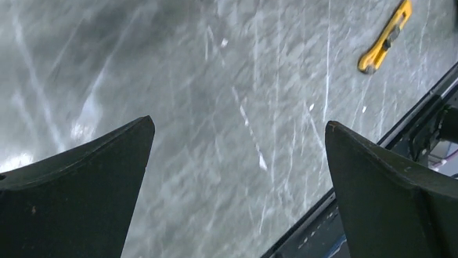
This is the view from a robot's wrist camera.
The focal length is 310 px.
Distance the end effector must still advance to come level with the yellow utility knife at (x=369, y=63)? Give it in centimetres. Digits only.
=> 19.9
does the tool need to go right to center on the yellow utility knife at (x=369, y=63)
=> Yes.
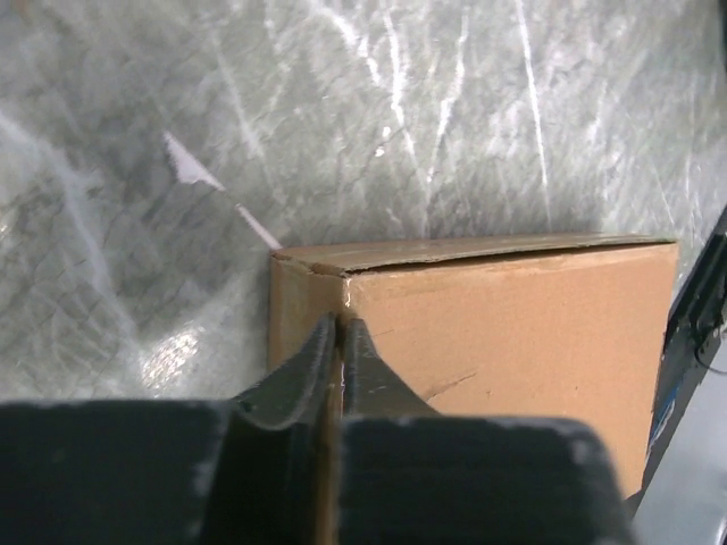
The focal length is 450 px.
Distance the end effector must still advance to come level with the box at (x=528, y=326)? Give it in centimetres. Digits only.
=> 3.1
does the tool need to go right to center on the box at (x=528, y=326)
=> Yes.
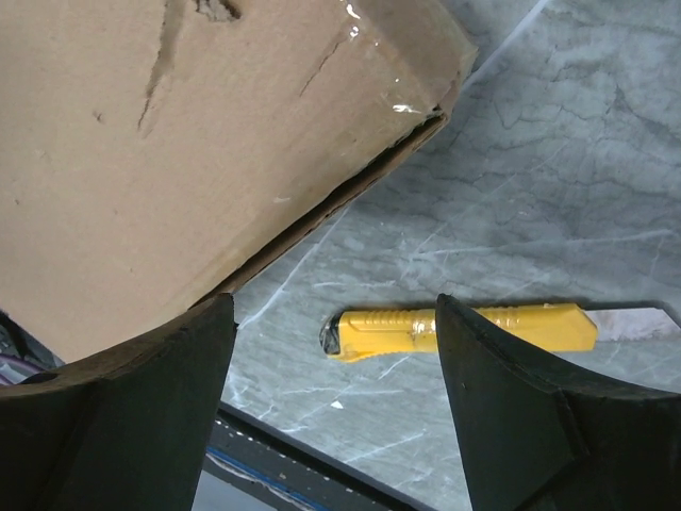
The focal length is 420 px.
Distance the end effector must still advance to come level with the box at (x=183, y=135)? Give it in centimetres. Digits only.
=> 1.5
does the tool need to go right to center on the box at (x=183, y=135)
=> No.
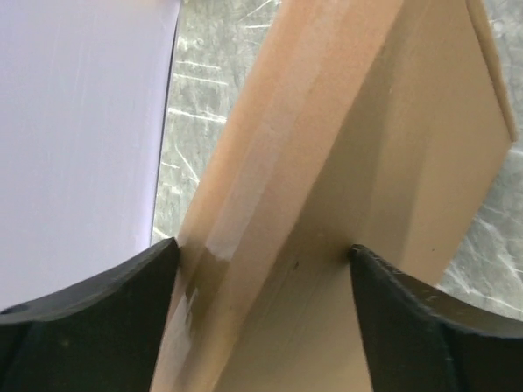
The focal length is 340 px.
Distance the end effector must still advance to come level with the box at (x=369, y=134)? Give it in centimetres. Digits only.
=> 1.9
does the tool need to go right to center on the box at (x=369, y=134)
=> Yes.
